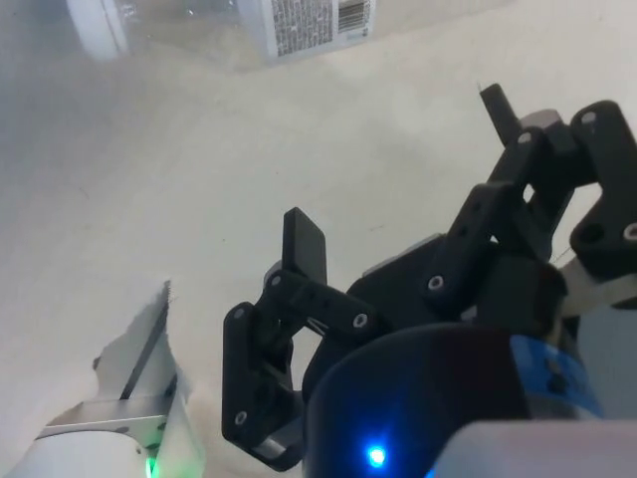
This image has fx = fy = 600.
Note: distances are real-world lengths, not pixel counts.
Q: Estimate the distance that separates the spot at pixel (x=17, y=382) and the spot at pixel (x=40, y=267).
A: approximately 5.2 in
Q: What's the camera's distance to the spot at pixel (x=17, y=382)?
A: approximately 18.4 in
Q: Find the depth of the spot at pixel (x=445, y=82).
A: approximately 15.4 in
